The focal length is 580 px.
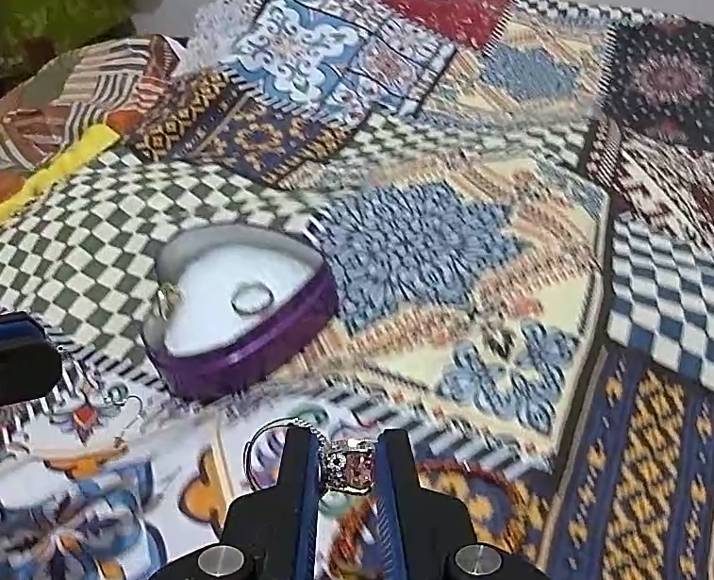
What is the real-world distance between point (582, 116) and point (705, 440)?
0.341m

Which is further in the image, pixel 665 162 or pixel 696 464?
pixel 665 162

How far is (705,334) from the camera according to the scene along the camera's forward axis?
257 mm

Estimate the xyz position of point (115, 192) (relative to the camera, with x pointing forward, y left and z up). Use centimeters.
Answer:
(40.5, 17.9, 7.3)

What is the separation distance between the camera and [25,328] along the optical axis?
6.17 inches

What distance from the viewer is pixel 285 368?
0.290m

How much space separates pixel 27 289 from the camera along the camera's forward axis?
35.7cm

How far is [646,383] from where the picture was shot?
0.242m

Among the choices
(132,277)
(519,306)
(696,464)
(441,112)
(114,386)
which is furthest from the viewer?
(441,112)

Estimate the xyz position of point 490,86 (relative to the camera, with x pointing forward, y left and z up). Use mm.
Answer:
(588, -144, 218)

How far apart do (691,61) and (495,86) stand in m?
0.251

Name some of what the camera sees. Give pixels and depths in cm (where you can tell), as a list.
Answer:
- purple heart-shaped tin [252, 356]: 27.6 cm
- plain silver ring [252, 300]
- jewelled ring [349, 466]

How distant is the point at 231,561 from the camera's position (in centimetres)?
7.7

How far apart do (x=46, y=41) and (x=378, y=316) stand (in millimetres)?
1221

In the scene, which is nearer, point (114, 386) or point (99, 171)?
point (114, 386)

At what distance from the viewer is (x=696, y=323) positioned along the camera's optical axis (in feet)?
0.853

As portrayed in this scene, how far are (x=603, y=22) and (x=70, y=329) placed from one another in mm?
707

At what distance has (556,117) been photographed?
1.614 ft
